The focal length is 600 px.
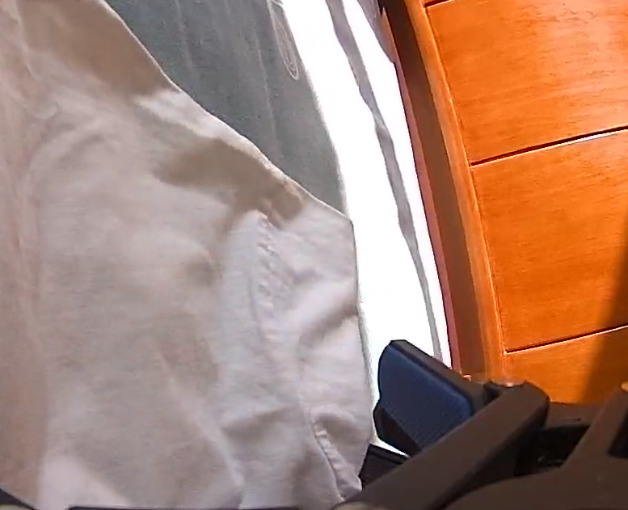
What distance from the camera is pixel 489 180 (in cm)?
81.0

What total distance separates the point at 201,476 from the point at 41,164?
0.398 ft

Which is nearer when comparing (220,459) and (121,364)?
(121,364)

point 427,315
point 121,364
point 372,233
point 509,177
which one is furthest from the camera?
point 509,177

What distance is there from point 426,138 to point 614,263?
32.3 centimetres

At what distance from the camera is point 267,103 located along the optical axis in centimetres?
39.8

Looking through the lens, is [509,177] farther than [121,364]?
Yes

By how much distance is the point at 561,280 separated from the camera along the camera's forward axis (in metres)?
0.769

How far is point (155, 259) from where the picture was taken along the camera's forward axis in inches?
8.21

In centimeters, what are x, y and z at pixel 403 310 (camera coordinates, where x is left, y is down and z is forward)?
(-9.2, 5.7, 60.5)

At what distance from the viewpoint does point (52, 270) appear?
0.168 meters

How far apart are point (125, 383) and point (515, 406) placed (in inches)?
5.07

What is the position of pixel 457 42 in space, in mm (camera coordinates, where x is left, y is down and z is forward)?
(-224, -306, 841)

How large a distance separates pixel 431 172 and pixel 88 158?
69.9 centimetres

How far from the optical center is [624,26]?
788mm

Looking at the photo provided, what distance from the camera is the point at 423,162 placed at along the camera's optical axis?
84.6 centimetres

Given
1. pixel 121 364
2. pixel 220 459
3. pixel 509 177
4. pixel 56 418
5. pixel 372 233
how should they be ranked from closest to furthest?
pixel 56 418 → pixel 121 364 → pixel 220 459 → pixel 372 233 → pixel 509 177

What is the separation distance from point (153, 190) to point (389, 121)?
545mm

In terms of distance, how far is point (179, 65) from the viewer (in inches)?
11.94

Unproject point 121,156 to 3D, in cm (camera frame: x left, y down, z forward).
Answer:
(6.8, -3.5, 20.5)

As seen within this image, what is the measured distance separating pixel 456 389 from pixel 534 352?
0.717 meters

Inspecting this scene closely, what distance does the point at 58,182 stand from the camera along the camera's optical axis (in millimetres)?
175
